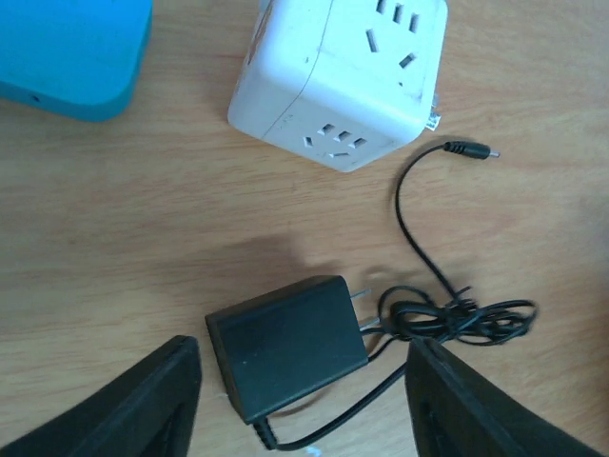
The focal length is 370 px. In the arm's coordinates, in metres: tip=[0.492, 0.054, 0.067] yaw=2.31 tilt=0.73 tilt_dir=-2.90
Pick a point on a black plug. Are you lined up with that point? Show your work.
Black plug: at (285, 347)
Going straight down, the gripper lands at: (269, 343)
Error right in the picture ≈ 0.006 m
Error up in the picture ≈ -0.002 m
Picture right, in the arm's axes = (cos(yaw), sin(yaw)) = (cos(2.31), sin(2.31)) = (-0.674, 0.739)
Picture up, in the arm's axes = (-sin(yaw), cos(yaw)) = (-0.739, -0.674)
Move = error right · picture right + error up · picture up = 0.006 · (-0.674, 0.739) + (-0.002) · (-0.739, -0.674) = (-0.003, 0.006) m
New position = tip + move = (0.492, 0.054) + (-0.003, 0.006) = (0.489, 0.060) m
Distance to move = √((-0.003)² + 0.006²) = 0.007 m
Lined up (within 0.02 m)? 0.007 < 0.02, so yes
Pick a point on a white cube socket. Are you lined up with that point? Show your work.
White cube socket: at (342, 76)
Going straight down, the gripper lands at: (269, 343)
Error right in the picture ≈ 0.009 m
Error up in the picture ≈ 0.078 m
Picture right, in the arm's axes = (cos(yaw), sin(yaw)) = (cos(2.31), sin(2.31)) = (-0.674, 0.739)
Picture up, in the arm's axes = (-sin(yaw), cos(yaw)) = (-0.739, -0.674)
Move = error right · picture right + error up · picture up = 0.009 · (-0.674, 0.739) + 0.078 · (-0.739, -0.674) = (-0.064, -0.046) m
New position = tip + move = (0.492, 0.054) + (-0.064, -0.046) = (0.428, 0.008) m
Distance to move = √((-0.064)² + (-0.046)²) = 0.079 m
Lined up (within 0.02 m)? 0.079 ≥ 0.02, so no
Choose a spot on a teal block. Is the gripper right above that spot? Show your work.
Teal block: at (66, 47)
Going straight down, the gripper lands at: (269, 343)
Error right in the picture ≈ -0.069 m
Error up in the picture ≈ 0.092 m
Picture right, in the arm's axes = (cos(yaw), sin(yaw)) = (cos(2.31), sin(2.31)) = (-0.674, 0.739)
Picture up, in the arm's axes = (-sin(yaw), cos(yaw)) = (-0.739, -0.674)
Move = error right · picture right + error up · picture up = -0.069 · (-0.674, 0.739) + 0.092 · (-0.739, -0.674) = (-0.021, -0.113) m
New position = tip + move = (0.492, 0.054) + (-0.021, -0.113) = (0.471, -0.059) m
Distance to move = √((-0.021)² + (-0.113)²) = 0.115 m
Lined up (within 0.02 m)? 0.115 ≥ 0.02, so no
